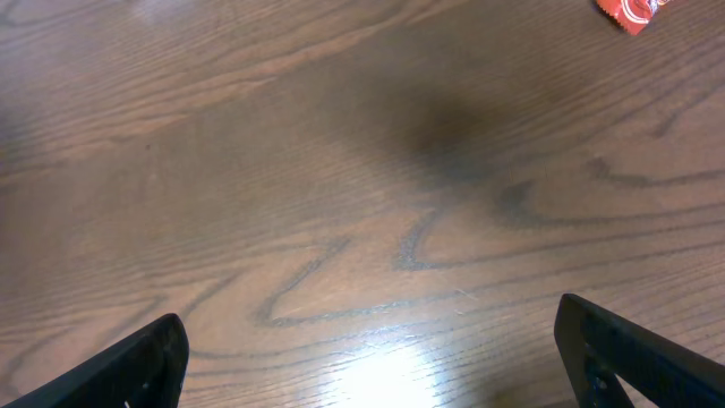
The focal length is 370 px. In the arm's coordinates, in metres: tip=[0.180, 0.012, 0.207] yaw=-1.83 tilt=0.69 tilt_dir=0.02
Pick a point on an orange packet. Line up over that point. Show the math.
Orange packet: at (638, 16)
Going straight down, the gripper lands at: (418, 303)
Gap right in the image: about 0.178 m
Gap up in the image: about 0.217 m
Image right, in the arm's axes = (cos(yaw), sin(yaw)) = (cos(-1.83), sin(-1.83)) = (-0.256, -0.967)
Image up, in the arm's axes = (-sin(yaw), cos(yaw)) = (0.967, -0.256)
Move = gap right * image right + gap up * image up = 0.178 * (-0.256, -0.967) + 0.217 * (0.967, -0.256) = (0.164, -0.228) m
New position = tip + move = (0.180, 0.012) + (0.164, -0.228) = (0.344, -0.216) m
Length of the move = sqrt(0.164^2 + (-0.228)^2) = 0.281 m
Lined up before the move (within 0.02 m)? 0.281 >= 0.02, so no
